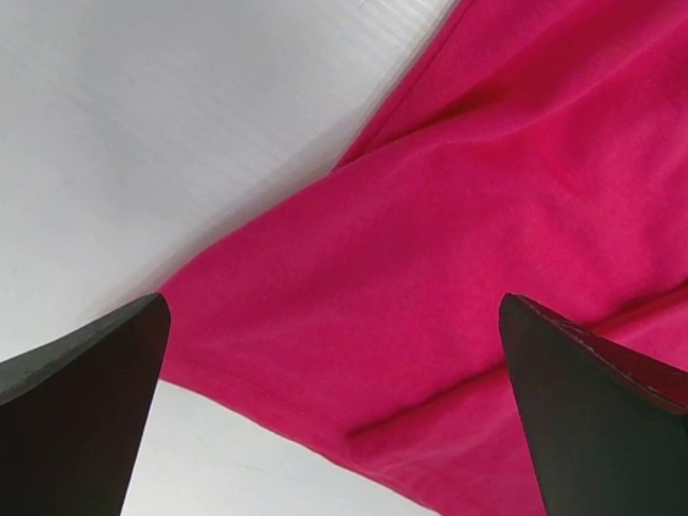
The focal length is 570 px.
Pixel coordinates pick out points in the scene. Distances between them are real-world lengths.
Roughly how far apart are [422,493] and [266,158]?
215mm

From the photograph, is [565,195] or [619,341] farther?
[619,341]

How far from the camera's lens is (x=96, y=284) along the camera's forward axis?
245 mm

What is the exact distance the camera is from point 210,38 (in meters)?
0.17

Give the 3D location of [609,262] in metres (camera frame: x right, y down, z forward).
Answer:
(0.100, 0.002, 0.213)

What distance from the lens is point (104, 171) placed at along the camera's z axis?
0.21 m

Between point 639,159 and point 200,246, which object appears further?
point 200,246

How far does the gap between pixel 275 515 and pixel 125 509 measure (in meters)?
0.10

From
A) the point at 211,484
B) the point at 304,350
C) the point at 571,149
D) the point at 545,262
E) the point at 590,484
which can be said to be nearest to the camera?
the point at 590,484

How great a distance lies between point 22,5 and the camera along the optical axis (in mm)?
174

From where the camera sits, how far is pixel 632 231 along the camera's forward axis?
0.669ft

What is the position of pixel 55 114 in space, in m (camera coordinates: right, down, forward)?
(-0.102, -0.051, 0.196)

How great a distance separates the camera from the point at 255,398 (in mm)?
280

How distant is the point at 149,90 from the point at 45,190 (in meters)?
0.07

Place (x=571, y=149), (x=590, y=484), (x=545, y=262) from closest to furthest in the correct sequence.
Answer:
(x=590, y=484), (x=571, y=149), (x=545, y=262)

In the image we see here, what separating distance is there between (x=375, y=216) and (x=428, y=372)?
89mm

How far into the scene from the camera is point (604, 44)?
163mm

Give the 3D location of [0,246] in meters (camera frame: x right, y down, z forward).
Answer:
(-0.145, -0.005, 0.236)

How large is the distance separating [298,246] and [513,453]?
158 mm

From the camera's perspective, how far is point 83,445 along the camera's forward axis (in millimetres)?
103

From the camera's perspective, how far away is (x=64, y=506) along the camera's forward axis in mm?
96

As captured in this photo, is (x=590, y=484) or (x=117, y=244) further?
(x=117, y=244)

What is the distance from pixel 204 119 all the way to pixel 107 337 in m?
0.10
